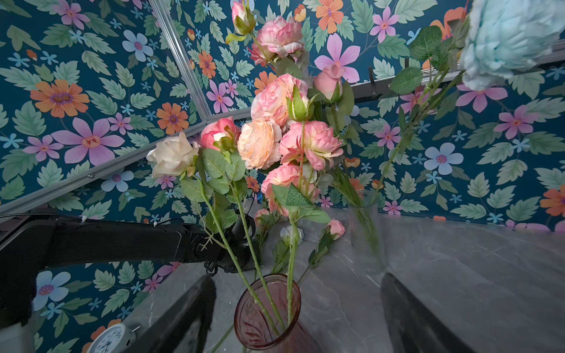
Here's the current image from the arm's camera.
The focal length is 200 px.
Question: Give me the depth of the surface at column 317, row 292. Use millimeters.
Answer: 509 mm

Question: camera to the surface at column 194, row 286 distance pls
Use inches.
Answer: 3.8 in

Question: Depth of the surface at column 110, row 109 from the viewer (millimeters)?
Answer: 613 mm

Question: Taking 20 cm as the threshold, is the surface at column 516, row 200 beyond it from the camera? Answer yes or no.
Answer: Yes

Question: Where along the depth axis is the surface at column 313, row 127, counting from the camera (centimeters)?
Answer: 22.2 cm

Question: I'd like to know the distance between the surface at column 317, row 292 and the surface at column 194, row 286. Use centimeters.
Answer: 49.1 cm

